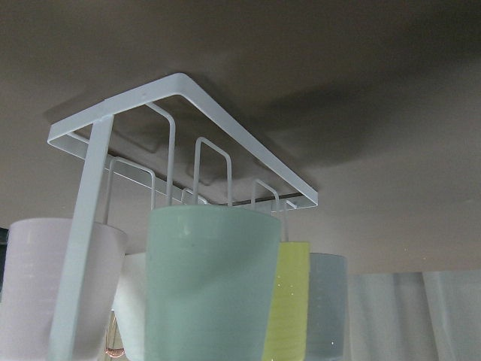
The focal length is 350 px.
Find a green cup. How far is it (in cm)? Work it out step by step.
Location: (213, 253)
Endpoints: (147, 282), (272, 284)
Size in pixels = sqrt((272 - 147)^2 + (284 - 282)^2) = 125 px
Physical size ≈ 6.2 cm
Depth = focal length * physical size / size in pixels = 350 * 6.2 / 125 = 17.4 cm
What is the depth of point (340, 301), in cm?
28.7
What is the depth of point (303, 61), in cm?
18.9
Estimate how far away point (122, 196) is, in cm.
40.8
